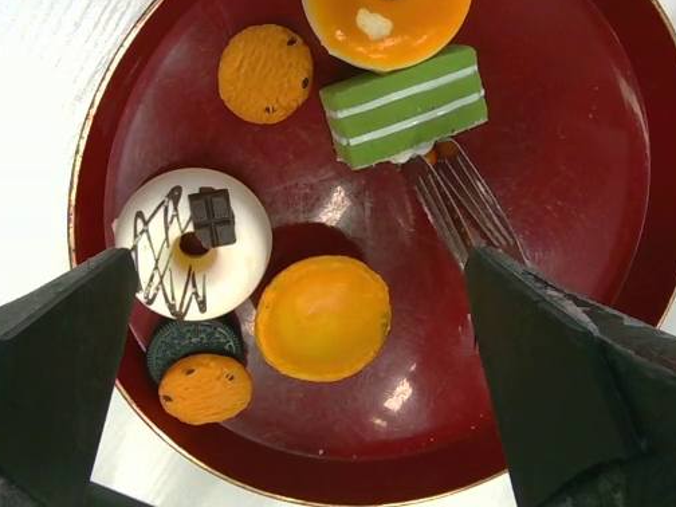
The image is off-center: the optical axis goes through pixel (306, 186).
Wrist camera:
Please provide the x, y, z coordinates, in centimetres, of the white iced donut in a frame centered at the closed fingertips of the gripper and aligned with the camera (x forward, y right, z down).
[9.7, -4.5, 2.1]
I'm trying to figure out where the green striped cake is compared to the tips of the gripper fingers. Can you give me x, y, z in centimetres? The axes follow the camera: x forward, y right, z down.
[9.1, 4.0, -5.0]
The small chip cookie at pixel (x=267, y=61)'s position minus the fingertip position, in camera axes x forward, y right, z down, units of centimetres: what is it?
[10.0, -1.5, -7.3]
